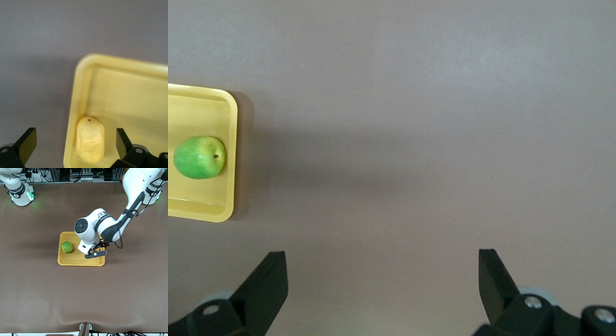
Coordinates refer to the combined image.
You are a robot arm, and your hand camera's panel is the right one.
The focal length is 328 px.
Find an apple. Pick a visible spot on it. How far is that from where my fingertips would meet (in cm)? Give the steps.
Where the fingertips would meet: at (383, 256), depth ≈ 16.4 cm
Apple: at (199, 158), depth ≈ 58.5 cm
Ahead = object depth - fingertip depth = 58.5 - 16.4 = 42.1 cm
Right of the fingertips ≈ -36.0 cm
Down from the fingertips ≈ -2.2 cm
Distance = √(ahead² + right² + down²) = √(42.1² + (-36.0)² + (-2.2)²) = 55.4 cm
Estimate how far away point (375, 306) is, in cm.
68.1
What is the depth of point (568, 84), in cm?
58.7
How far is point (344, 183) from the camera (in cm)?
64.8
